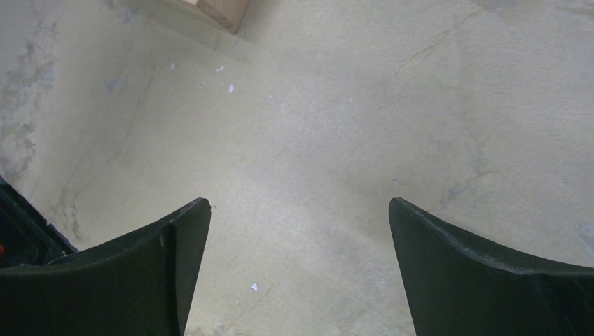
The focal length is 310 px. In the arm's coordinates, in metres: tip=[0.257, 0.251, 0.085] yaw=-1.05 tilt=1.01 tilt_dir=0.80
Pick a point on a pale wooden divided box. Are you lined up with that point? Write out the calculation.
Pale wooden divided box: at (223, 14)
Where the gripper would land if it went straight down: (342, 199)
Error right in the image ≈ -0.084 m
Error up in the image ≈ 0.143 m
Image right, in the arm's axes = (cos(yaw), sin(yaw)) = (cos(-1.05), sin(-1.05)) = (0.498, -0.867)
Image up, in the arm's axes = (-sin(yaw), cos(yaw)) = (0.867, 0.498)
Move = error right * image right + error up * image up = -0.084 * (0.498, -0.867) + 0.143 * (0.867, 0.498) = (0.082, 0.144) m
New position = tip + move = (0.257, 0.251) + (0.082, 0.144) = (0.339, 0.395) m
Length of the move = sqrt(0.082^2 + 0.144^2) = 0.166 m
Lined up (within 0.02 m)? 0.166 >= 0.02, so no
